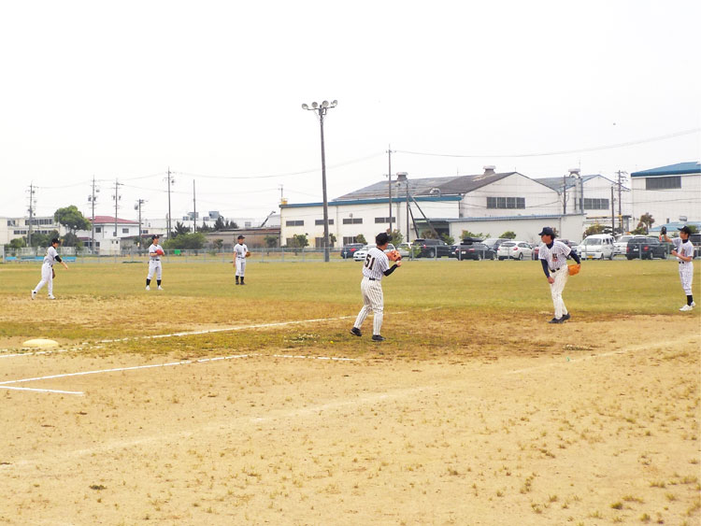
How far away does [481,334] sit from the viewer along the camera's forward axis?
16922 mm

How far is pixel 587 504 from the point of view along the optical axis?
6.03 meters

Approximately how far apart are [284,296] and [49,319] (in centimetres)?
923

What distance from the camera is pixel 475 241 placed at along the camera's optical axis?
74875 mm

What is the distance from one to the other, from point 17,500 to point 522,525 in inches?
144

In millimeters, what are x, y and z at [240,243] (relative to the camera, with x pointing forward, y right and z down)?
(35156, -4570, -817)

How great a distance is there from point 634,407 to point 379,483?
393 cm

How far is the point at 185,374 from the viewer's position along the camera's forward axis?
12094 mm

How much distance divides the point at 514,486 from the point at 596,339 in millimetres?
9895

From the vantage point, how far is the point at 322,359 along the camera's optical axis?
1359 centimetres

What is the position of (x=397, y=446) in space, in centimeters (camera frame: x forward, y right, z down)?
(775, 43, 168)

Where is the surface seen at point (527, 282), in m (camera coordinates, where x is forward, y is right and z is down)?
(35.28, 7.40, 0.82)

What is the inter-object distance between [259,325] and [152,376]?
7.17 m

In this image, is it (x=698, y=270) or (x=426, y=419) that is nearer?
(x=426, y=419)

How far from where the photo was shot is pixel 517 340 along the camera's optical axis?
15.9 m

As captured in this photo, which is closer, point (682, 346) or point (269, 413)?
point (269, 413)

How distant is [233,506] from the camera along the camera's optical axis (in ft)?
20.0

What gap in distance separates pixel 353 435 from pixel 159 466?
1946 mm

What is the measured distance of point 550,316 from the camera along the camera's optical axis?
67.3ft

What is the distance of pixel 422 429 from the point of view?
8.40 m

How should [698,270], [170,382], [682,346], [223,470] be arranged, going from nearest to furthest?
[223,470] → [170,382] → [682,346] → [698,270]

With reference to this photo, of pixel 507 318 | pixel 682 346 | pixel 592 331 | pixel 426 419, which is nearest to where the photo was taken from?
pixel 426 419

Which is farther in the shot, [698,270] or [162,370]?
[698,270]
